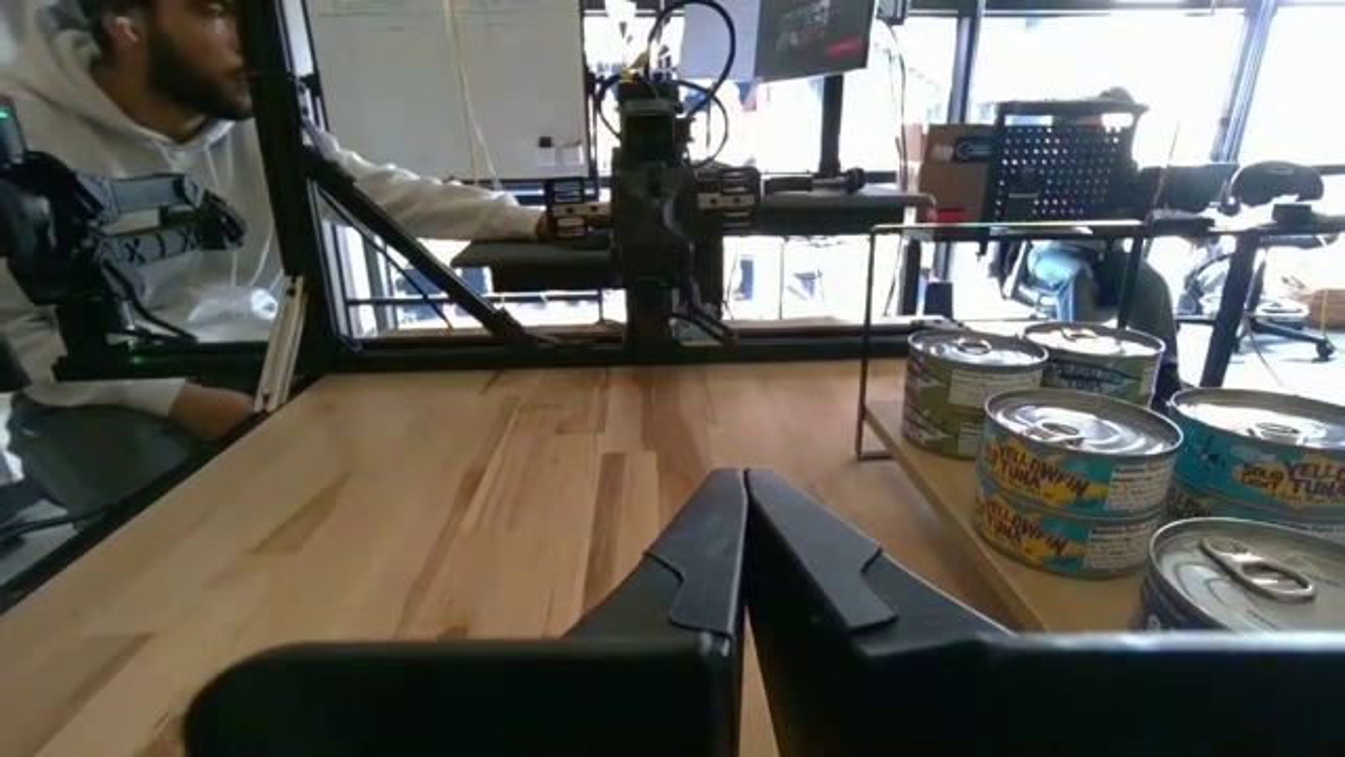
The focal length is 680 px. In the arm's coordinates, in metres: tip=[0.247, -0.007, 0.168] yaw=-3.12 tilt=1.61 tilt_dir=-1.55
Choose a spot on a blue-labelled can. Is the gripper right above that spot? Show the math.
Blue-labelled can: at (1072, 545)
Where the gripper would land: below the picture
Error right in the picture ≈ 0.167 m
Error up in the picture ≈ 0.171 m
Picture right, in the arm's axes = (cos(yaw), sin(yaw)) = (cos(-3.12), sin(-3.12)) = (-1.000, -0.022)
Picture up, in the arm's axes = (-sin(yaw), cos(yaw)) = (0.022, -1.000)
Move = error right × picture right + error up × picture up = 0.167 × (-1.000, -0.022) + 0.171 × (0.022, -1.000) = (-0.163, -0.175) m
Target = tip + move = (0.247, -0.007) + (-0.163, -0.175) = (0.084, -0.182) m
Distance to move = √((-0.163)² + (-0.175)²) = 0.239 m
Lined up (within 0.02 m)? 0.239 ≥ 0.02, so no
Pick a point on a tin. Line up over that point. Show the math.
Tin: at (1245, 577)
Where the gripper would land: below the picture
Error right in the picture ≈ 0.168 m
Error up in the picture ≈ 0.086 m
Picture right, in the arm's axes = (cos(yaw), sin(yaw)) = (cos(-3.12), sin(-3.12)) = (-1.000, -0.022)
Picture up, in the arm's axes = (-sin(yaw), cos(yaw)) = (0.022, -1.000)
Move = error right × picture right + error up × picture up = 0.168 × (-1.000, -0.022) + 0.086 × (0.022, -1.000) = (-0.166, -0.090) m
Target = tip + move = (0.247, -0.007) + (-0.166, -0.090) = (0.081, -0.097) m
Distance to move = √((-0.166)² + (-0.090)²) = 0.189 m
Lined up to begin with (within 0.02 m)? 0.189 ≥ 0.02, so no
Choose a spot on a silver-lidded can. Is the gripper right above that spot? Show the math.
Silver-lidded can: at (969, 366)
Where the gripper would land: below the picture
Error right in the picture ≈ 0.164 m
Error up in the picture ≈ 0.300 m
Picture right, in the arm's axes = (cos(yaw), sin(yaw)) = (cos(-3.12), sin(-3.12)) = (-1.000, -0.022)
Picture up, in the arm's axes = (-sin(yaw), cos(yaw)) = (0.022, -1.000)
Move = error right × picture right + error up × picture up = 0.164 × (-1.000, -0.022) + 0.300 × (0.022, -1.000) = (-0.157, -0.304) m
Target = tip + move = (0.247, -0.007) + (-0.157, -0.304) = (0.090, -0.311) m
Distance to move = √((-0.157)² + (-0.304)²) = 0.342 m
Lined up (within 0.02 m)? 0.342 ≥ 0.02, so no
